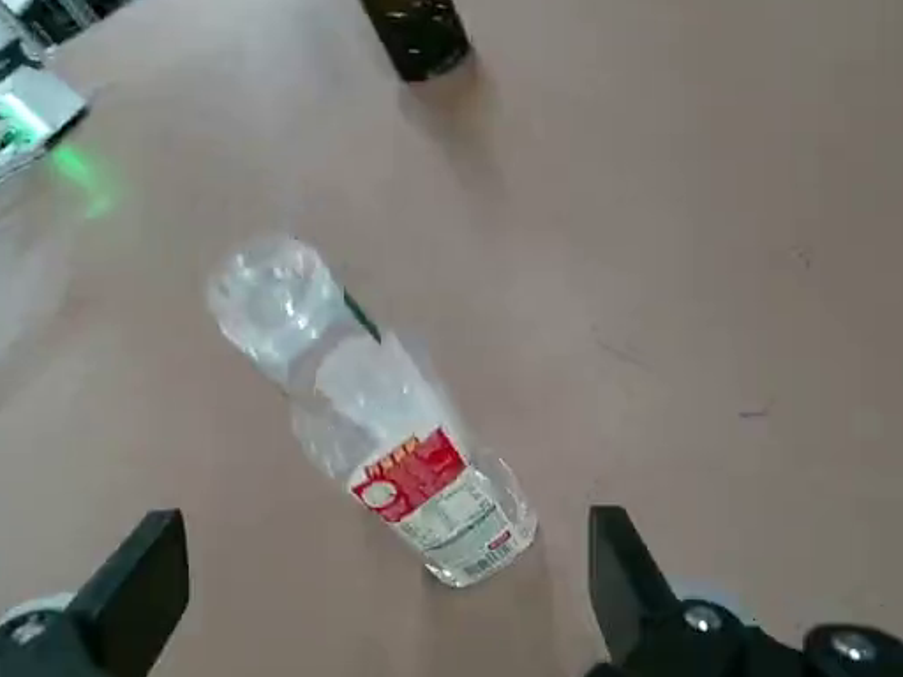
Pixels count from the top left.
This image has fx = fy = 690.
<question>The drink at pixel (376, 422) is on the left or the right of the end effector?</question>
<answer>left</answer>
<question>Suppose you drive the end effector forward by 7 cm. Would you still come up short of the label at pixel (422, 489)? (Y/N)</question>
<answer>Y.</answer>
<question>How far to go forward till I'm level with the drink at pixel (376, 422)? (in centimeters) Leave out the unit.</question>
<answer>9.9</answer>
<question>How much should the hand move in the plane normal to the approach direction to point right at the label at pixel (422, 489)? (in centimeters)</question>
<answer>right 0.5, down 4.4</answer>
